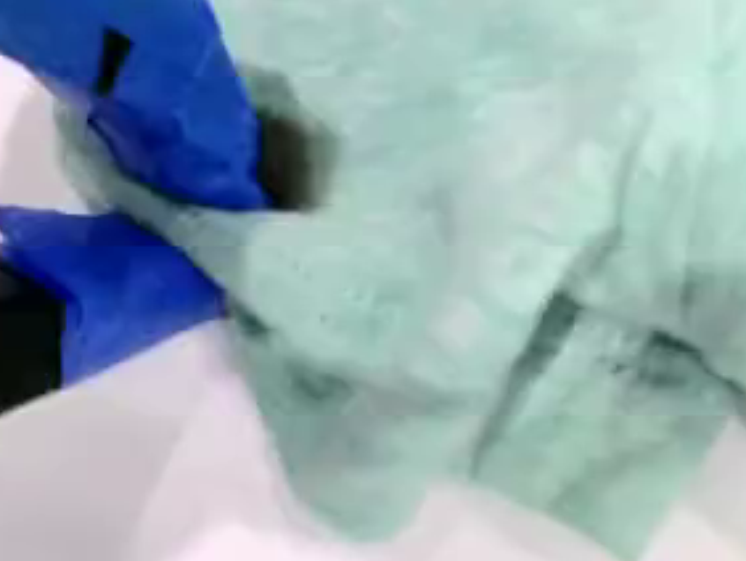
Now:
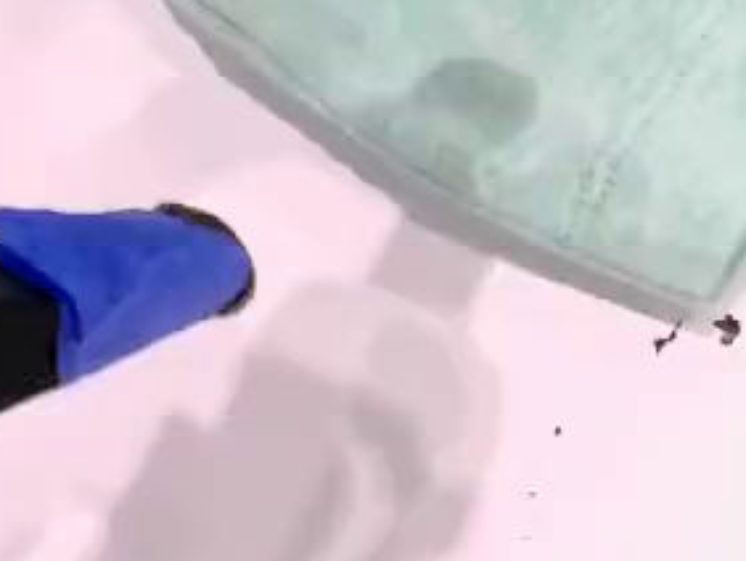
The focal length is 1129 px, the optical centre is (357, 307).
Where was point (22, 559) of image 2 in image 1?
out of view
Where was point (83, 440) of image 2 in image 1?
out of view
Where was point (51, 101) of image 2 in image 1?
out of view
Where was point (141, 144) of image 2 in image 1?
out of view
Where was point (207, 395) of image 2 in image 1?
out of view
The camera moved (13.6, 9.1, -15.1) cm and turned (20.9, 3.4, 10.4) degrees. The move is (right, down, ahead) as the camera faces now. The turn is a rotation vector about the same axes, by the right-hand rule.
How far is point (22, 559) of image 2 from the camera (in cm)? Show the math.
Match in image 1: out of view, so can't triangulate
Depth by eye: about 19.8 cm
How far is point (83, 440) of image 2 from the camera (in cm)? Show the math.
Match in image 1: out of view, so can't triangulate
Depth by eye: about 19.3 cm
